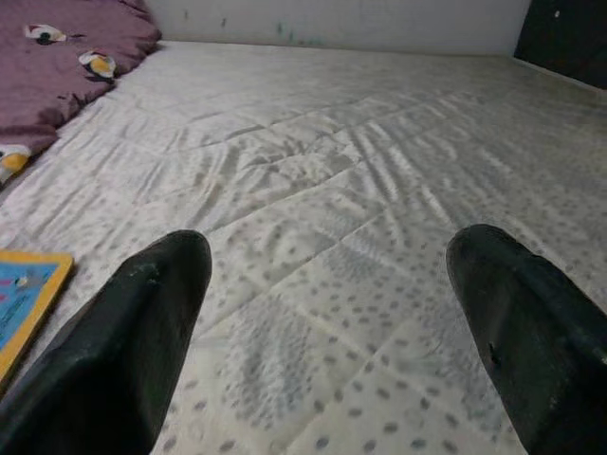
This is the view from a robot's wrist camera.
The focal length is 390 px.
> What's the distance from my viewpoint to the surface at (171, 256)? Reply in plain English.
About 7.9 cm from the camera.
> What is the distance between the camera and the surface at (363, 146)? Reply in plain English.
I'd estimate 59.5 cm.
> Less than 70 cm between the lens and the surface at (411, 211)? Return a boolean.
True
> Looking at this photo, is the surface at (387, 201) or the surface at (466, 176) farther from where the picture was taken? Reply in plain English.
the surface at (466, 176)
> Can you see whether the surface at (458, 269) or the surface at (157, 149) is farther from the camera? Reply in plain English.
Looks like the surface at (157, 149).
